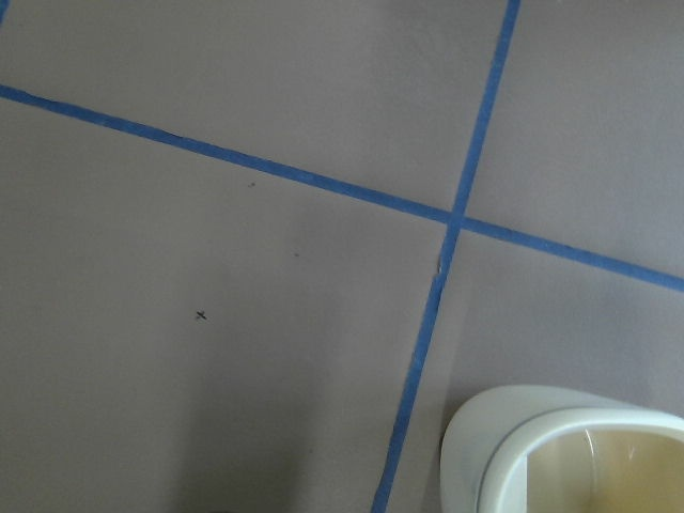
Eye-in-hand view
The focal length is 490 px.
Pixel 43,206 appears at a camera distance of 0.397 metres.
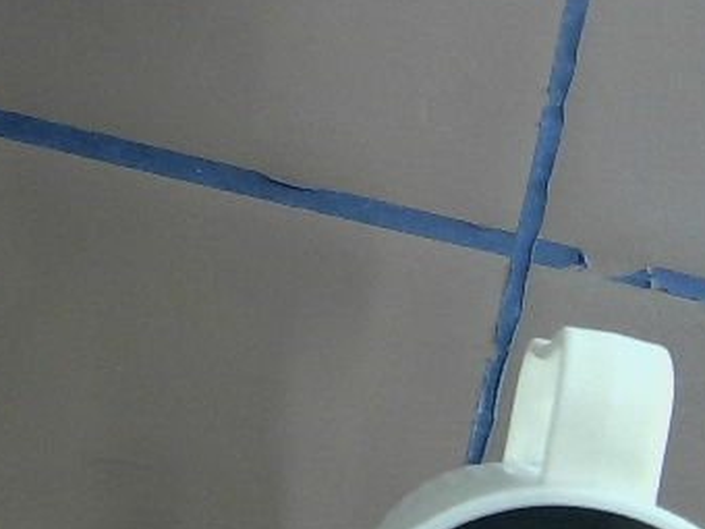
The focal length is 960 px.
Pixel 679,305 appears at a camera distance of 0.414 metres.
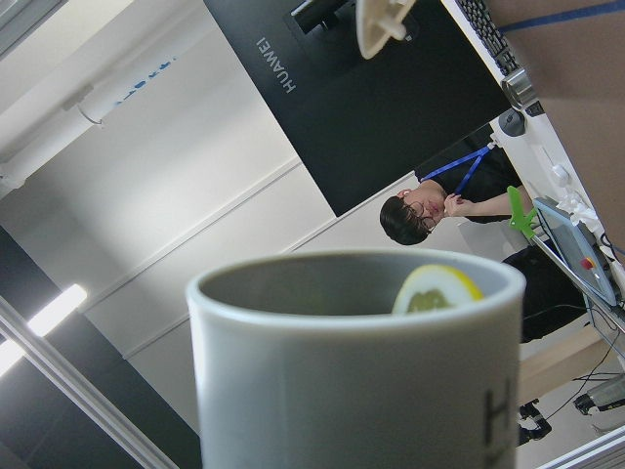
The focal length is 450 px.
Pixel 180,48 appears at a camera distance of 2.142 metres.
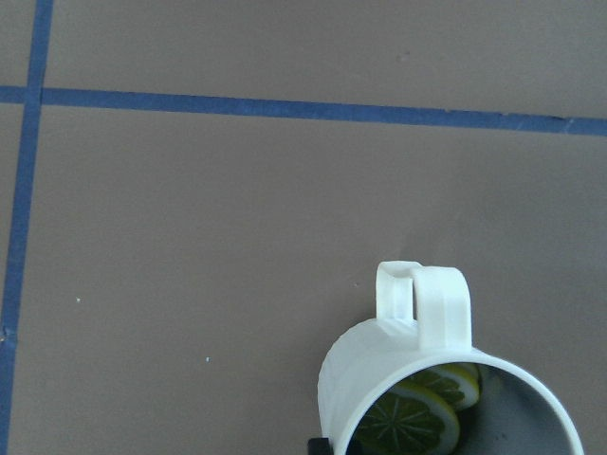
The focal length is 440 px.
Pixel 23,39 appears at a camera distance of 0.252 metres.
